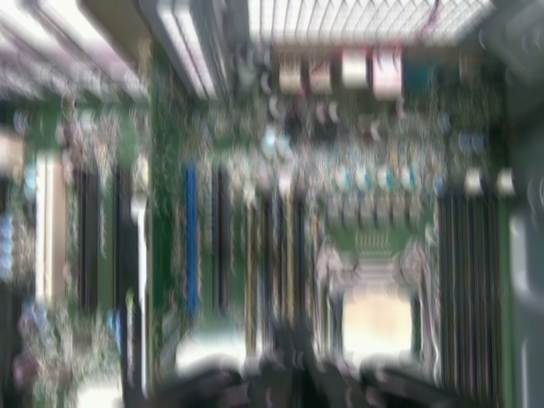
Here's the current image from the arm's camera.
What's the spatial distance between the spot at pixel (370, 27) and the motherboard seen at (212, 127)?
10.6 cm.
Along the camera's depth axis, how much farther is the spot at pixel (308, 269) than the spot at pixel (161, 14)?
9.0 cm.
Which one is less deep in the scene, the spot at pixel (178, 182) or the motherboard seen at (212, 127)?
The spot at pixel (178, 182).
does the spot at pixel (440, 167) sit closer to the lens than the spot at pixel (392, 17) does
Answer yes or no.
No.
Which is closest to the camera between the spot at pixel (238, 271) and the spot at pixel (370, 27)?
The spot at pixel (370, 27).
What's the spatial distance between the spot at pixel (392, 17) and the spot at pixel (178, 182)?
13.5 cm.
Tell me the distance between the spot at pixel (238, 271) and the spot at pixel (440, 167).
14.7 cm.
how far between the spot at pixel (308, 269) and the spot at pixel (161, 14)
15.6 cm.
